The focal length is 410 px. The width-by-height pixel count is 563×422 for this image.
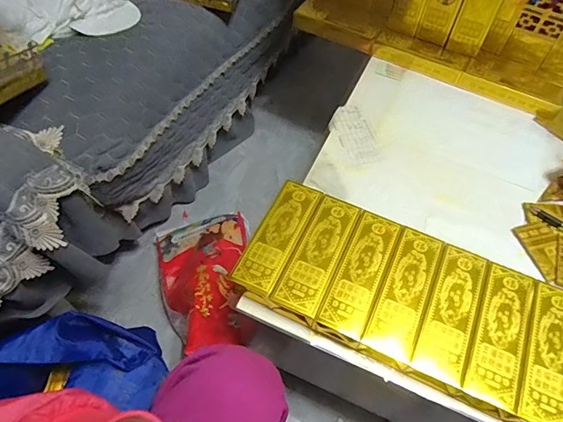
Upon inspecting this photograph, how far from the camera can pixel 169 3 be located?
0.88 metres

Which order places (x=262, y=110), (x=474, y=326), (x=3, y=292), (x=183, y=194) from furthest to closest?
(x=262, y=110) > (x=183, y=194) > (x=3, y=292) > (x=474, y=326)

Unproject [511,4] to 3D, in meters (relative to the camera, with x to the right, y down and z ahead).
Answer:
(0.422, -0.379, 0.747)

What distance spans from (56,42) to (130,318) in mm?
607

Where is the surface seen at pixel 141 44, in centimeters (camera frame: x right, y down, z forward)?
(-28.3, -33.5, 83.2)

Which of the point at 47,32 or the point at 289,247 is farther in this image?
the point at 47,32

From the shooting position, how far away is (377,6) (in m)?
0.88

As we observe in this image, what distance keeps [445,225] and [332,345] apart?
0.27 metres

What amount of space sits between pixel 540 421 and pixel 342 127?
0.53 meters

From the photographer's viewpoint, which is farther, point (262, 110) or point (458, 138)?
point (262, 110)

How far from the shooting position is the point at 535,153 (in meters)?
0.74

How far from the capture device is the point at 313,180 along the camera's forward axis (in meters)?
0.70

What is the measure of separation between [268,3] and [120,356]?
925mm

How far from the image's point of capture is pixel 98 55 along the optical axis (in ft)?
2.65

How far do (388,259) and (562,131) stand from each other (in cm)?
47.7

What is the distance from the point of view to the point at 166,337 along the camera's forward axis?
91.9 centimetres

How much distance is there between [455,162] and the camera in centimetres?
71.8

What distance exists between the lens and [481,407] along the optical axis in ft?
1.61

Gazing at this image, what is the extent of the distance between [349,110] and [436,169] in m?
0.20

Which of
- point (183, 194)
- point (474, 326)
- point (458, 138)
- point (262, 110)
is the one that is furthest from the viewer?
point (262, 110)

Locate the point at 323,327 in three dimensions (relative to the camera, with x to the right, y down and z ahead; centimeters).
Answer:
(5.5, 15.4, 53.3)

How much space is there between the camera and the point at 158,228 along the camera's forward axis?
1.08 metres

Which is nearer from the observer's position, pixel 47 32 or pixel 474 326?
pixel 474 326
